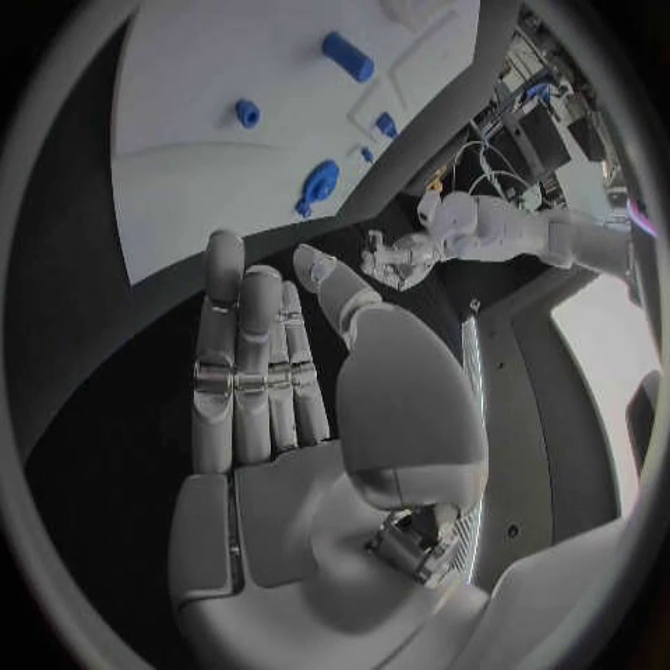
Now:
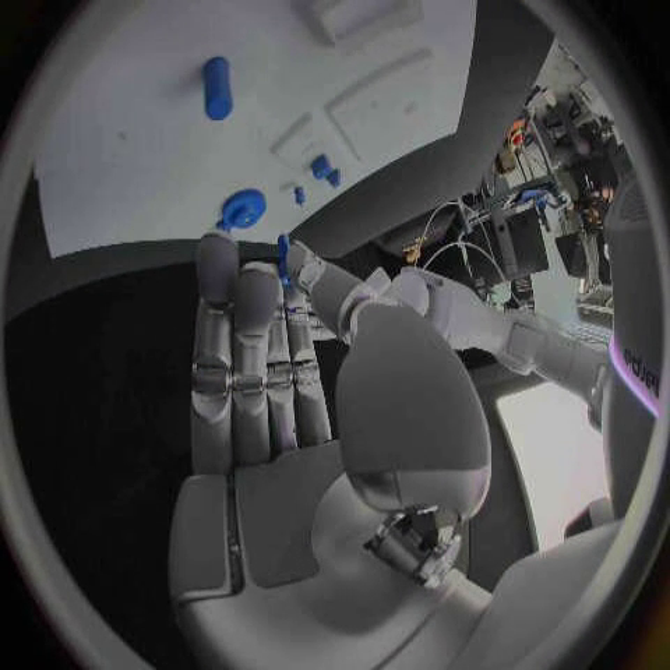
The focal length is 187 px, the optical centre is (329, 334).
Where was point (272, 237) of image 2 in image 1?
[337, 206]
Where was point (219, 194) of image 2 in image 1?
[302, 172]
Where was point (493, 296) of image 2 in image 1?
[525, 204]
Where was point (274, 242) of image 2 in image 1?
[332, 214]
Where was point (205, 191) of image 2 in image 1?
[291, 171]
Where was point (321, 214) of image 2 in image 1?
[371, 172]
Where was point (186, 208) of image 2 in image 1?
[272, 193]
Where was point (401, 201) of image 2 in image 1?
[431, 138]
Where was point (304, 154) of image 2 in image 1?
[372, 115]
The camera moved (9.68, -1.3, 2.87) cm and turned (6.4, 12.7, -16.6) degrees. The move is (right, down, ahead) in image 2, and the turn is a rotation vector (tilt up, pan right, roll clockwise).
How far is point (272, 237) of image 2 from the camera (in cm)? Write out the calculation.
Match in image 1: (337, 206)
Lens distortion: too large to triangulate
Depth by eye ≈ 35.2 cm
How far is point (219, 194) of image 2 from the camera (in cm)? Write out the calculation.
Match in image 1: (302, 172)
Lens distortion: too large to triangulate
Depth by eye ≈ 17.6 cm
